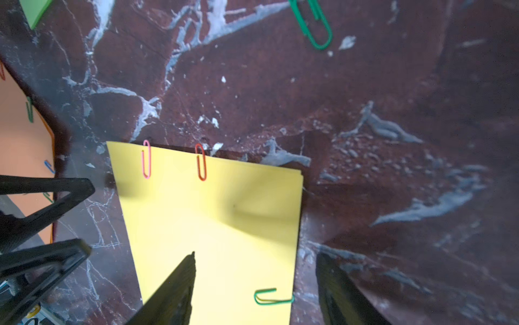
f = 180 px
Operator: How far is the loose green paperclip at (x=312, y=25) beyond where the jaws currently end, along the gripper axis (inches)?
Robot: Roughly 1.0 in.
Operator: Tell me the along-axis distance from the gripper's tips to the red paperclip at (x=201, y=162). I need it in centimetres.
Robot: 3.7 cm ahead.
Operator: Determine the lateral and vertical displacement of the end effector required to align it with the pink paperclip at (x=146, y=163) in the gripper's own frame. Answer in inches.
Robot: It's 3.2 in to the left and 1.0 in up.
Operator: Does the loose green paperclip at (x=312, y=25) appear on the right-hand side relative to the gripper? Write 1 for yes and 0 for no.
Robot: 1
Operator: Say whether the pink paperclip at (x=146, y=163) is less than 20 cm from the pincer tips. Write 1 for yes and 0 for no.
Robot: 1
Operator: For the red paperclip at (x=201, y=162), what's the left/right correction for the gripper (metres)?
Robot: 0.034 m to the left, approximately.
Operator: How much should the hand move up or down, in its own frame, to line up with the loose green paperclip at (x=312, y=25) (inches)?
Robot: Go 4.0 in up.
